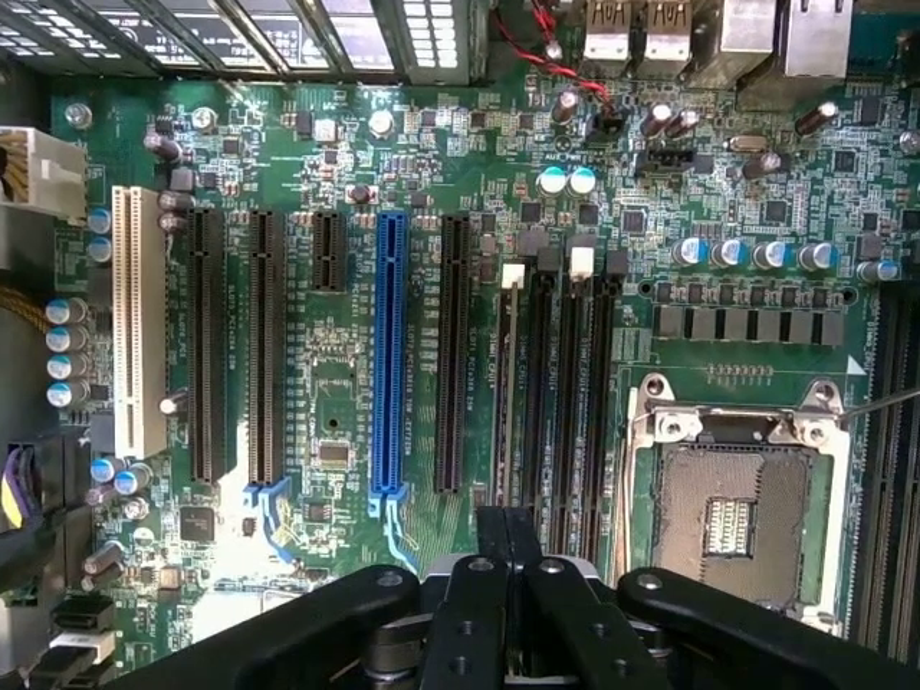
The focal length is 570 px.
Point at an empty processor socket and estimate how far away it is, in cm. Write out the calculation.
Pixel: (726, 519)
Opposite edges: (657, 514), (801, 527)
Size in pixels = √((801 - 657)² + (527 - 514)²) = 145 px
True size ≈ 4.9 cm
Depth = focal length · true size / size in pixels = 570 · 4.9 / 145 = 19.3 cm
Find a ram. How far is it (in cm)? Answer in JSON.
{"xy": [503, 390], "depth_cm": 18.9}
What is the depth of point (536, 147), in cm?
18.4
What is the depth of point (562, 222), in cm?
18.5
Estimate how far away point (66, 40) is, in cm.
16.1
